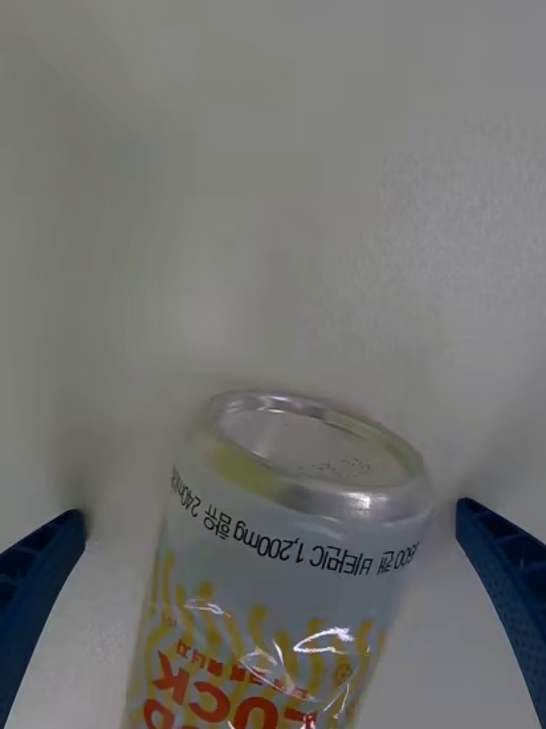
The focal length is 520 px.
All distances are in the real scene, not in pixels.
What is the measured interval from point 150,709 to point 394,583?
0.05 metres

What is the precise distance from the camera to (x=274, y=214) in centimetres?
11.8

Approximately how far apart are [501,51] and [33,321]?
0.12 metres

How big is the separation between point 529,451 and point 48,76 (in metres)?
0.14

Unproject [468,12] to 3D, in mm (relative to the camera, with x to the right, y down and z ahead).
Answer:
(41, -73, 108)

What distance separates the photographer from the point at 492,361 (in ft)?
0.41

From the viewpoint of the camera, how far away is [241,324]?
0.408 feet

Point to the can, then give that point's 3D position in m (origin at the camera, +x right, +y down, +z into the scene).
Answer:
[281, 577], at (0.001, 0.036, 0.087)

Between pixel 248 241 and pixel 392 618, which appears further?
pixel 392 618

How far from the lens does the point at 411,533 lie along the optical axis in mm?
93

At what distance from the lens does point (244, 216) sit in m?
0.12

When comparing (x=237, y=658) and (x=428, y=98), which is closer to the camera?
(x=237, y=658)

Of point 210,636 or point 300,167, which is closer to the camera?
point 210,636

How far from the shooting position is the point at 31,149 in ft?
0.38

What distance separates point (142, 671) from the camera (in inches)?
4.04

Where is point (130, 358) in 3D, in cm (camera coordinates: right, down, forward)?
(-3.5, -0.1, 12.7)

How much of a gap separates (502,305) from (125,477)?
103 millimetres

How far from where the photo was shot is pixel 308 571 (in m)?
0.09
